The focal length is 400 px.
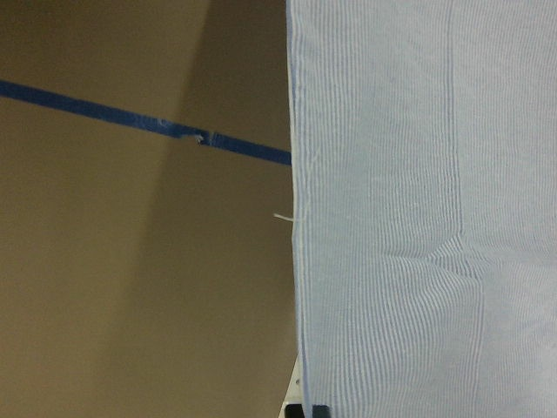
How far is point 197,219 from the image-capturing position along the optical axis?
0.291 m

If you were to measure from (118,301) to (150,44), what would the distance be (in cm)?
17.9

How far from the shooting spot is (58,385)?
0.978 ft

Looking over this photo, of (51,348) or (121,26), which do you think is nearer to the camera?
(121,26)

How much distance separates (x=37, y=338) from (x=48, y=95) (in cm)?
17.0

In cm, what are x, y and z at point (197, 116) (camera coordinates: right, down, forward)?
(-5.6, -6.5, 27.8)

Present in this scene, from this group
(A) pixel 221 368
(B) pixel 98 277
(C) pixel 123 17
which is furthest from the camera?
(A) pixel 221 368

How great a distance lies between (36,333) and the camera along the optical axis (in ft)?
0.945

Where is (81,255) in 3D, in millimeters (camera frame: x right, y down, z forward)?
(-138, 31, 282)

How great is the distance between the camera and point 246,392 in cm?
32.6

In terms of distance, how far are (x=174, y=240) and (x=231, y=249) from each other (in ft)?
0.135

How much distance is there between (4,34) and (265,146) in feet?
0.575

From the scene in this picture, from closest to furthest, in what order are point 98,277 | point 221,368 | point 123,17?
1. point 123,17
2. point 98,277
3. point 221,368

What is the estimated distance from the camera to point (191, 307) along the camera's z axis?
303 mm

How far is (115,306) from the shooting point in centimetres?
29.2

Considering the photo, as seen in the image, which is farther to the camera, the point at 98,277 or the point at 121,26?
the point at 98,277

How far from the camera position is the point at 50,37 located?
0.820 ft

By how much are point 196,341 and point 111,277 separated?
0.262 feet

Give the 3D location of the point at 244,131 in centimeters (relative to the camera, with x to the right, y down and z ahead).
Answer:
(-2.4, -5.6, 28.6)

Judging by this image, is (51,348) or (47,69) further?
(51,348)

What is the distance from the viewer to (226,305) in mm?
308

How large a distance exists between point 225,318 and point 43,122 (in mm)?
185

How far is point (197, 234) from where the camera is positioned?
0.964ft
